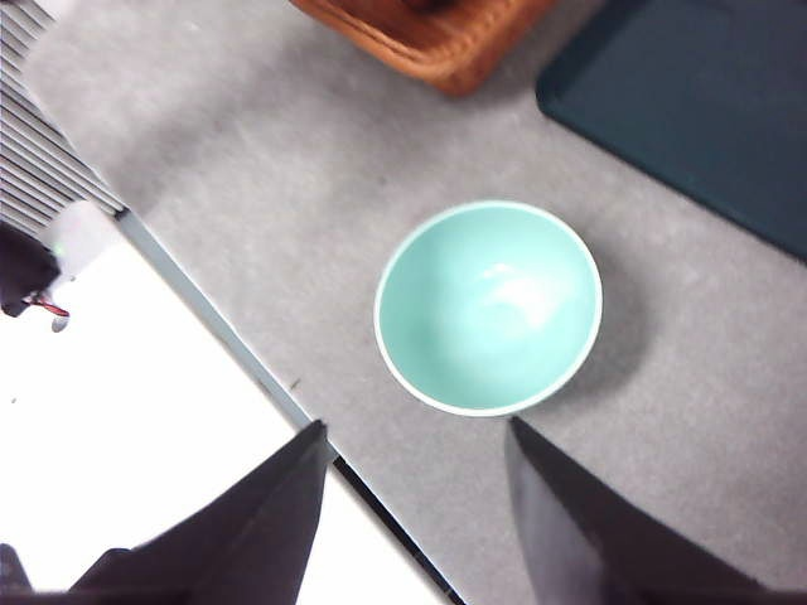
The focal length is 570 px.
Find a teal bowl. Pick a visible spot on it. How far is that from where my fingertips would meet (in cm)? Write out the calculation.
Where the fingertips would meet: pixel (418, 437), depth ~ 12.3 cm
Teal bowl: pixel (488, 296), depth ~ 35.5 cm
Ahead = object depth - fingertip depth = 35.5 - 12.3 = 23.2 cm
Right of the fingertips ~ 4.6 cm
Down from the fingertips ~ -3.2 cm
Straight-line distance = sqrt(ahead**2 + right**2 + down**2) = sqrt(23.2**2 + 4.6**2 + (-3.2)**2) = 23.9 cm
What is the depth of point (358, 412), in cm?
35.6
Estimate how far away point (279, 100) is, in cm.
48.1
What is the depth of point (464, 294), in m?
0.356
